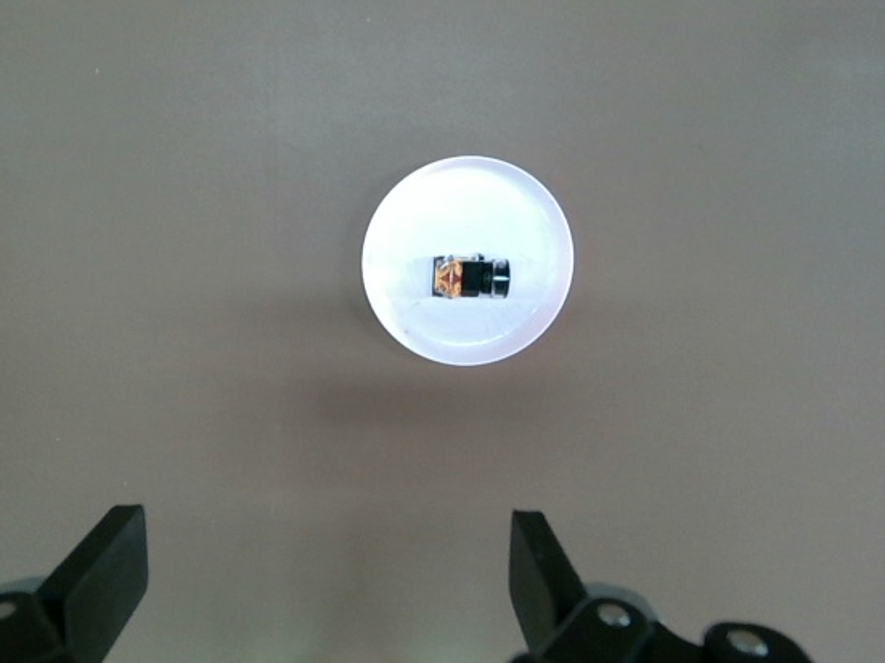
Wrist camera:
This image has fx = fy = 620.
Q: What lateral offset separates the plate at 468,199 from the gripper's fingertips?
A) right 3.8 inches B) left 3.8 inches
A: A) right 3.8 inches
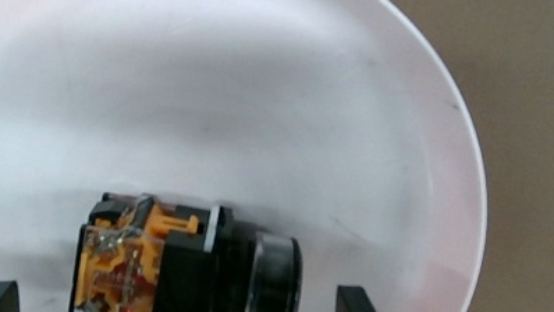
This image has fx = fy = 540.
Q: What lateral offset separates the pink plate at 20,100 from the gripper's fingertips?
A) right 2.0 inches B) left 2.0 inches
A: B) left 2.0 inches
